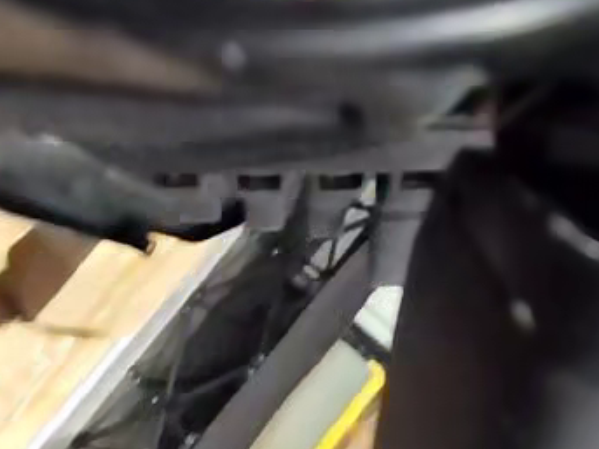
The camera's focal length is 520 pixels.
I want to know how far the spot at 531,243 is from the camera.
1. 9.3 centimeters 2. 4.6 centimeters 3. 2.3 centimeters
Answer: 2
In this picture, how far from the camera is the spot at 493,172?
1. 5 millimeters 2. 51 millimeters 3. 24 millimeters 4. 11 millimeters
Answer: 2
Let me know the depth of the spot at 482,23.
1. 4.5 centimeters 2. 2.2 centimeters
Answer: 1
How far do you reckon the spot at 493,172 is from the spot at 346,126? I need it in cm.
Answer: 1.6 centimeters.
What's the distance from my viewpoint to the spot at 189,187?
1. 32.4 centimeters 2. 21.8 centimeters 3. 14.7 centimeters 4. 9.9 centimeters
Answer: 4
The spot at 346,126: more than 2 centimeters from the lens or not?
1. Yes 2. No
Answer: 1
